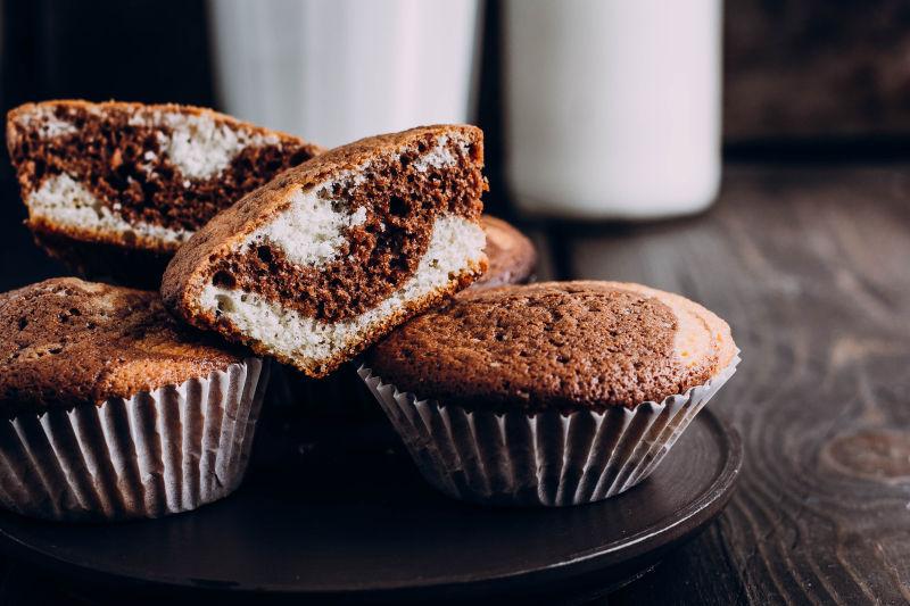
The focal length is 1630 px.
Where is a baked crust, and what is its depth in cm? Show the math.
Pixel: (556, 349)
Opposite edges: (365, 359), (730, 339)
Apparent size = √((730 - 365)² + (359 - 339)²) = 366 px
True size ≈ 6.9 cm
Depth = focal length · true size / apparent size = 1630 · 6.9 / 366 = 30.7 cm
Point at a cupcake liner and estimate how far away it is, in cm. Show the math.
Pixel: (538, 446)
Opposite edges: (408, 449), (681, 432)
Apparent size = √((681 - 408)² + (449 - 432)²) = 274 px
True size ≈ 5.1 cm
Depth = focal length · true size / apparent size = 1630 · 5.1 / 274 = 30.3 cm
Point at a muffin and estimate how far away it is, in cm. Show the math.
Pixel: (547, 387)
Opposite edges: (383, 407), (735, 363)
Apparent size = √((735 - 383)² + (407 - 363)²) = 355 px
True size ≈ 6.7 cm
Depth = focal length · true size / apparent size = 1630 · 6.7 / 355 = 30.8 cm
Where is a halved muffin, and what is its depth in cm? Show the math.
Pixel: (339, 248)
Opposite edges: (184, 318), (485, 180)
Apparent size = √((485 - 184)² + (318 - 180)²) = 331 px
True size ≈ 6.5 cm
Depth = focal length · true size / apparent size = 1630 · 6.5 / 331 = 32.0 cm
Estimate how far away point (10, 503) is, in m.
0.302
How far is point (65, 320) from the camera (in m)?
0.313
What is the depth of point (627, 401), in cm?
29.8
